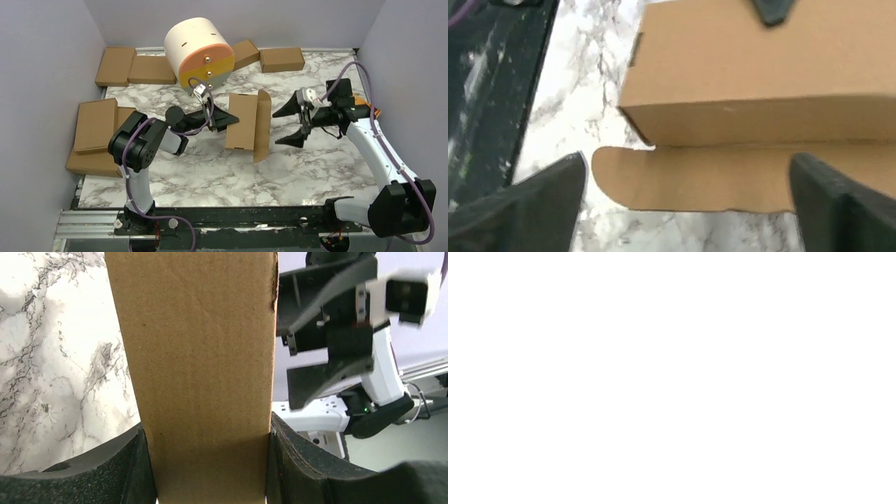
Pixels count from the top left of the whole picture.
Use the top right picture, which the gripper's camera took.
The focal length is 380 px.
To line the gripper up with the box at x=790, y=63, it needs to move 5.5 cm right.
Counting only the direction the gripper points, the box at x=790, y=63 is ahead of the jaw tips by 7.1 cm.
